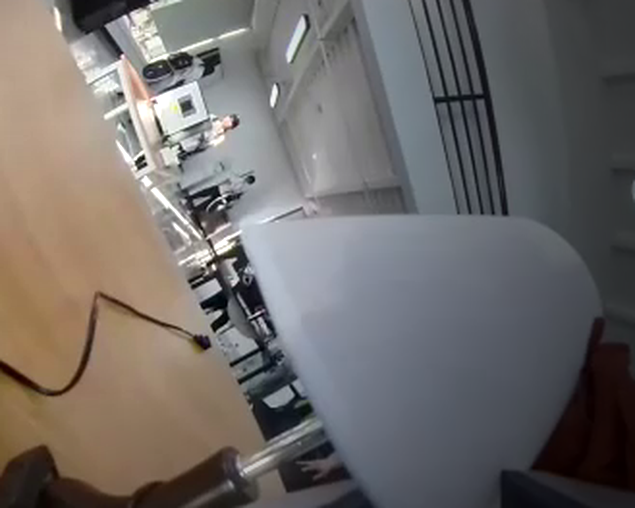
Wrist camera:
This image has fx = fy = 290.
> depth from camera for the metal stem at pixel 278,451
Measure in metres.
0.14 m
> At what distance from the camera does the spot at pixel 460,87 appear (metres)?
2.69 m
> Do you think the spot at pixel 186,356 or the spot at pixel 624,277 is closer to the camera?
the spot at pixel 186,356
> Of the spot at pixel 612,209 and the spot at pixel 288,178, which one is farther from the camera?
the spot at pixel 288,178
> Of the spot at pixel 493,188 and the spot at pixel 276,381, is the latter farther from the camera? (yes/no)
yes
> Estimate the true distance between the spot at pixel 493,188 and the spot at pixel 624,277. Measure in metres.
2.83 m
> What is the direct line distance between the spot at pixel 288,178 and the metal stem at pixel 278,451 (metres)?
6.69 m
